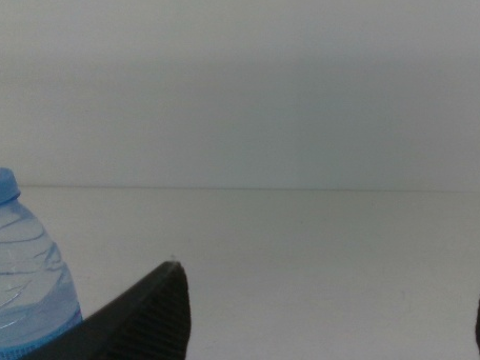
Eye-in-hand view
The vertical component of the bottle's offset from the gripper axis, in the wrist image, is 10 centimeters down.
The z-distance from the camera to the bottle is 28 centimeters.
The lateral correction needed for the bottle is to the left.
